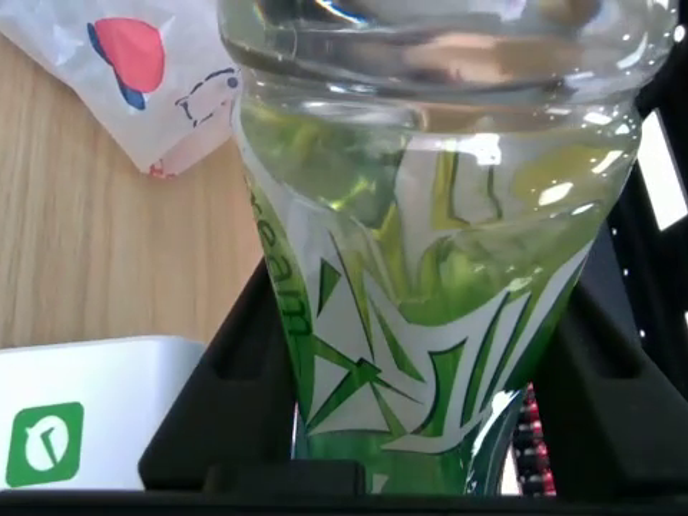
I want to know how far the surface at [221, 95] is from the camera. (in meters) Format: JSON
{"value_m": 0.219}

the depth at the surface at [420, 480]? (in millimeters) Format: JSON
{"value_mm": 91}

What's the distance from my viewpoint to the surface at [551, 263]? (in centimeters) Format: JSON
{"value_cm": 7.2}

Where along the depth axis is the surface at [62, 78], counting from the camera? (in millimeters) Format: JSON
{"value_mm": 167}

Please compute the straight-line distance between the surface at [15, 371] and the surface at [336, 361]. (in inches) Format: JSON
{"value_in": 4.0}

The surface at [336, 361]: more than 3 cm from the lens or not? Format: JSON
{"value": true}

